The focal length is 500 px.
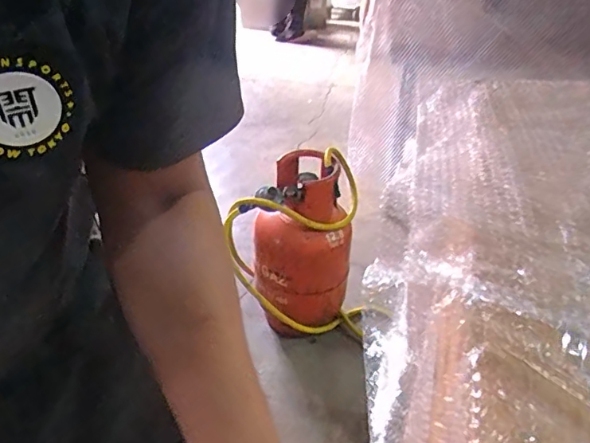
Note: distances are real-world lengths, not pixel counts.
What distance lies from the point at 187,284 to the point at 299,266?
104.1 cm

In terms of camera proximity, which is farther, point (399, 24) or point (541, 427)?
point (399, 24)

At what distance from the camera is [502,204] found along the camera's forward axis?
501mm

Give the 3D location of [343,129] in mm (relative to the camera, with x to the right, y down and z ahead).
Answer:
(261, -498, 2752)

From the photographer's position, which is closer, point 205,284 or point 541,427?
point 541,427

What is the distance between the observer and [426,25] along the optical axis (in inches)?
59.15

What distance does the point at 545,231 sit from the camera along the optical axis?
1.504ft

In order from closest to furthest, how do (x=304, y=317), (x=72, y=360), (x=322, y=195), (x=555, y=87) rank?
(x=72, y=360) < (x=555, y=87) < (x=322, y=195) < (x=304, y=317)

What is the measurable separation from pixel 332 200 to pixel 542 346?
3.495ft

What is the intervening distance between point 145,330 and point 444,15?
1367 millimetres

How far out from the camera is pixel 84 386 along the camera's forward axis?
1.750ft

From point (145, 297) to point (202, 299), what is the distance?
0.147 feet

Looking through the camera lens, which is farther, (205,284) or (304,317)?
(304,317)

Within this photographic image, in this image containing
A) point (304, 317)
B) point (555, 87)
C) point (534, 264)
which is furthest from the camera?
point (304, 317)

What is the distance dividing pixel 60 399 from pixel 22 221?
0.32m

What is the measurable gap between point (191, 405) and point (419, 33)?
143.3 cm

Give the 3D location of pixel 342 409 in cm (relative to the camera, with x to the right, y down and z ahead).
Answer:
(13.3, 52.7, 142.5)

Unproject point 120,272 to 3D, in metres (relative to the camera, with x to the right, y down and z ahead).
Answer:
(-0.134, 0.039, 0.383)

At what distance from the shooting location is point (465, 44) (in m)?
1.45

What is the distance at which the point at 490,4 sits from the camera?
4.599 feet

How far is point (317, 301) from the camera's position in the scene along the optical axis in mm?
1541

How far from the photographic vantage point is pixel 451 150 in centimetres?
63.7

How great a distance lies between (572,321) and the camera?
0.38 metres
